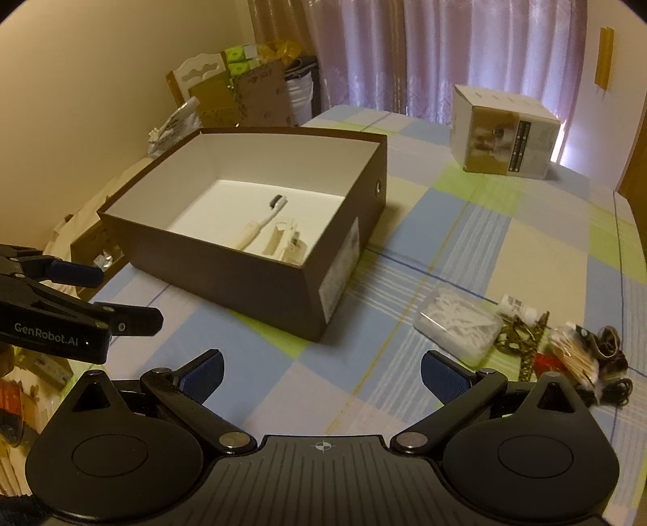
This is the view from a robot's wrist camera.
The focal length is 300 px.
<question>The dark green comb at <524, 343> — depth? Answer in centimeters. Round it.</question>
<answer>Around 27 cm</answer>
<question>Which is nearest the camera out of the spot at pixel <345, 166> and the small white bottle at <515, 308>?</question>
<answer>The small white bottle at <515, 308></answer>
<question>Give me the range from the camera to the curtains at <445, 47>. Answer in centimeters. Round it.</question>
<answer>Around 102 cm</answer>
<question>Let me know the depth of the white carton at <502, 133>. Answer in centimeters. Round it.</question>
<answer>Around 41 cm</answer>
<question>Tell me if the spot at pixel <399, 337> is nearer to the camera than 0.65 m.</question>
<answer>Yes</answer>
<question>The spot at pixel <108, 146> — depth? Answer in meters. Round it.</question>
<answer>Around 1.23 m</answer>
